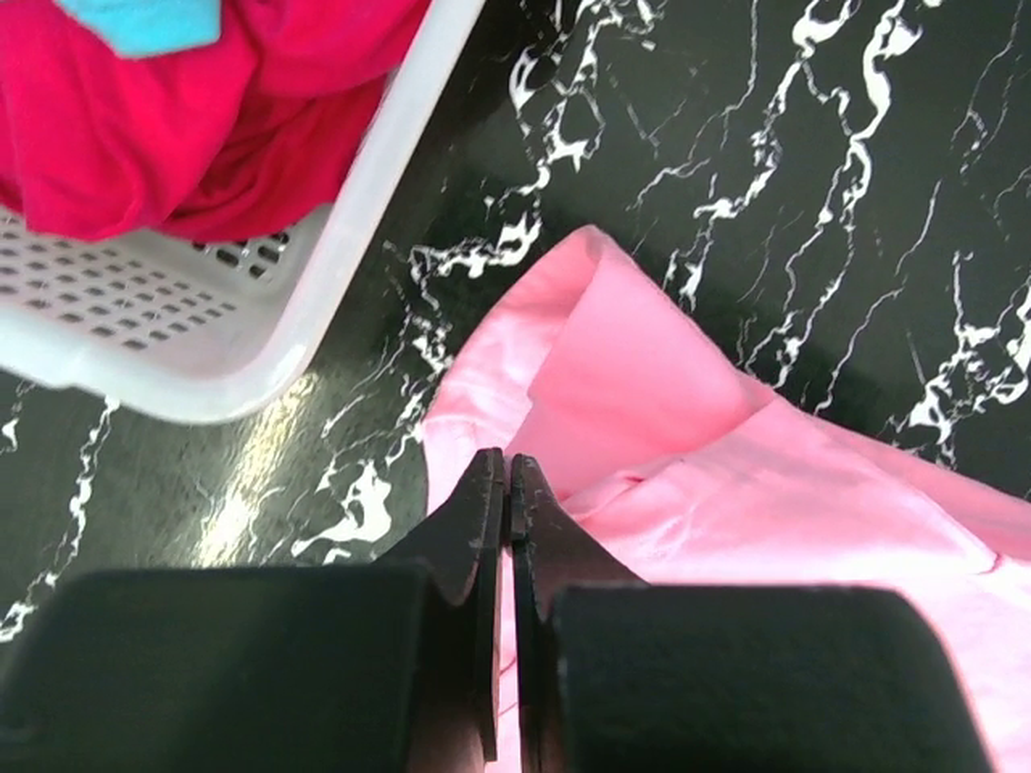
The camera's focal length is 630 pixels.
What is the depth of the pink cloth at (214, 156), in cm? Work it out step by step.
Physical span ≈ 7.8 cm
Edge pixels: (214, 45), (214, 240)
Span in the image = 240 - 45 = 195 px
Depth = focal length * physical span / span in the image = 630 * 7.8 / 195 = 25.2 cm
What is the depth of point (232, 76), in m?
0.226
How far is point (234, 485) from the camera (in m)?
0.297
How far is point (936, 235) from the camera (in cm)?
33.2
